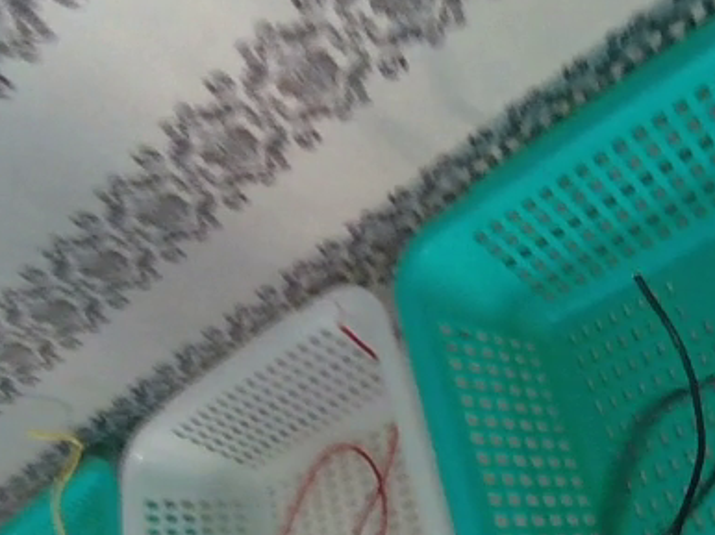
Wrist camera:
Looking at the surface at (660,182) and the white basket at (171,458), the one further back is the white basket at (171,458).
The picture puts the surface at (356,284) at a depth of 19.7 inches.
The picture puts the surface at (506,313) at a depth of 16.9 inches.
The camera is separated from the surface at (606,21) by 14.1 inches.
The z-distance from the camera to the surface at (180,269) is 17.9 inches.
